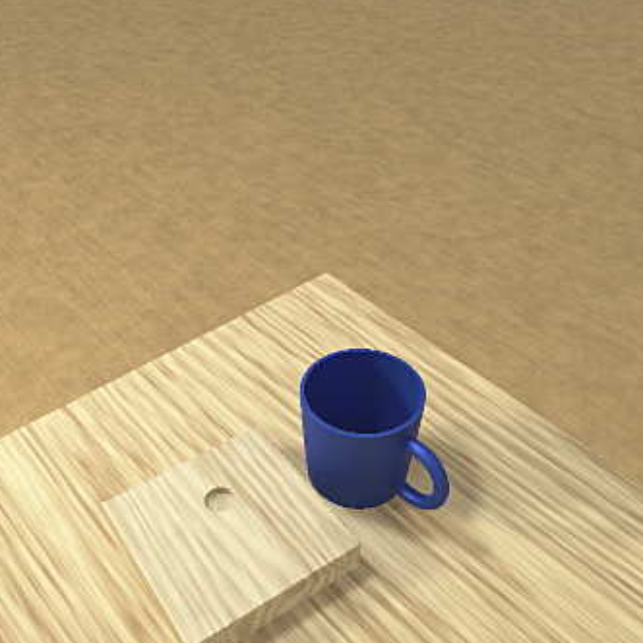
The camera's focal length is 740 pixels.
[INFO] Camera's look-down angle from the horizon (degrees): 39
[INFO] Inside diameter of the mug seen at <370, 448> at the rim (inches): 3.0
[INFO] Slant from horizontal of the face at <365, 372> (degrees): 87
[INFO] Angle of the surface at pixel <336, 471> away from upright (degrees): 4
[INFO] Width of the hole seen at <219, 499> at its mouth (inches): 0.8
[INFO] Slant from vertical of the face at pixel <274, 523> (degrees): 90
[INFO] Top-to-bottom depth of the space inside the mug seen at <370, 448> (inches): 3.0
